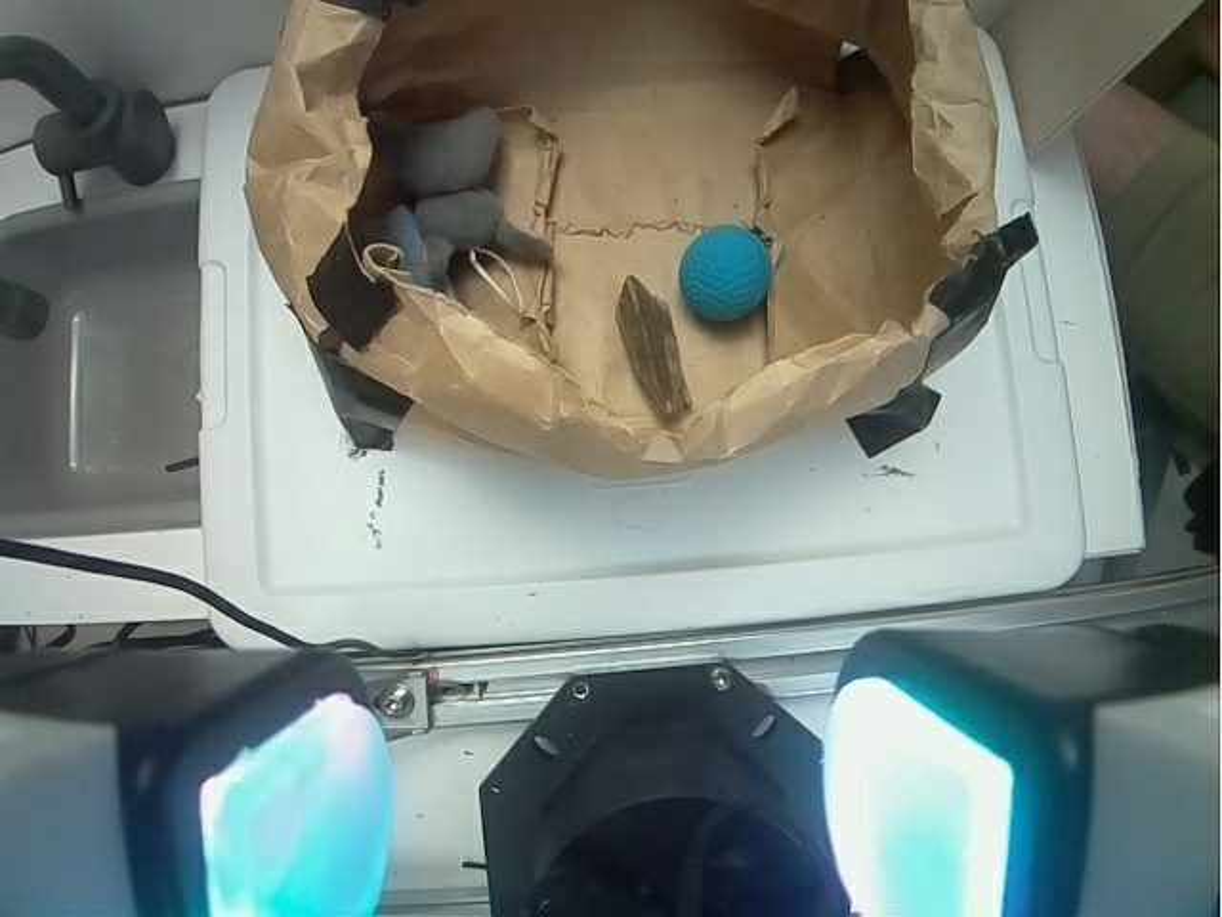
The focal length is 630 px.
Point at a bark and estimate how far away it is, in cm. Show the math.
Location: (653, 344)
Edges: (627, 355), (677, 341)
Size in pixels = √((677 − 627)² + (355 − 341)²) = 52 px
Real size ≈ 2.3 cm
Distance from the camera = focal length × real size ÷ size in pixels = 630 × 2.3 ÷ 52 = 27.9 cm
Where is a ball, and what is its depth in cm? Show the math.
Location: (730, 272)
Edges: (725, 226), (725, 321)
Size in pixels = 321 − 226 = 95 px
Real size ≈ 4.1 cm
Distance from the camera = focal length × real size ÷ size in pixels = 630 × 4.1 ÷ 95 = 27.2 cm
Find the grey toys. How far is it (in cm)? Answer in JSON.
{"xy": [449, 182], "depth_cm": 26.7}
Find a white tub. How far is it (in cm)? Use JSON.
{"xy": [669, 541], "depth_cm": 28.7}
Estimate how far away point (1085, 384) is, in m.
0.289
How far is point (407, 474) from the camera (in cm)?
29.4
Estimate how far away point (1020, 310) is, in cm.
29.3
